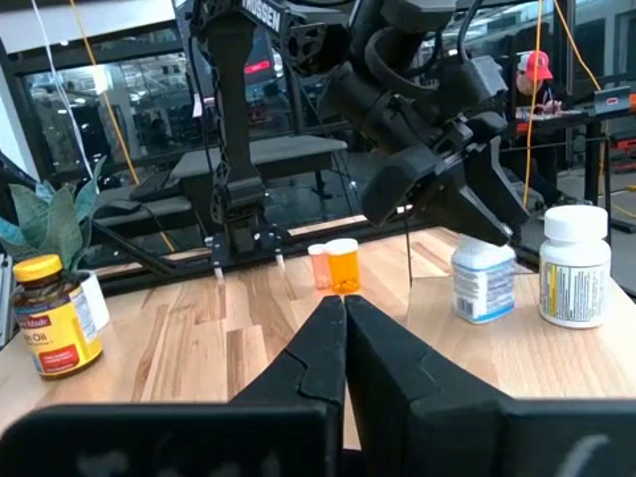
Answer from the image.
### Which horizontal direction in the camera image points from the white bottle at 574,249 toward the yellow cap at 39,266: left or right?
left

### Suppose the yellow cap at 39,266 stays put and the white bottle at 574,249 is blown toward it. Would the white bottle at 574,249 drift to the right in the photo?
no

